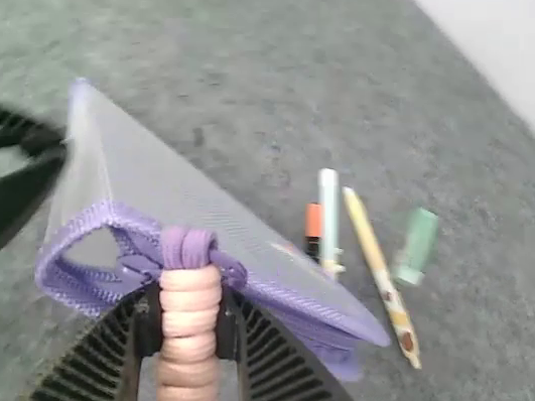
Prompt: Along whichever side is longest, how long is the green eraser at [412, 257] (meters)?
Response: Approx. 0.06 meters

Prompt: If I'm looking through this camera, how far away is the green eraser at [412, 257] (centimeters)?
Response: Approx. 35 centimeters

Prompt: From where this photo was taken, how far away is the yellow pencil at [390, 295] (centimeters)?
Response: Approx. 34 centimeters

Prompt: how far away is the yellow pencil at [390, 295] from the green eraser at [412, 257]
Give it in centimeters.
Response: Approx. 3 centimeters

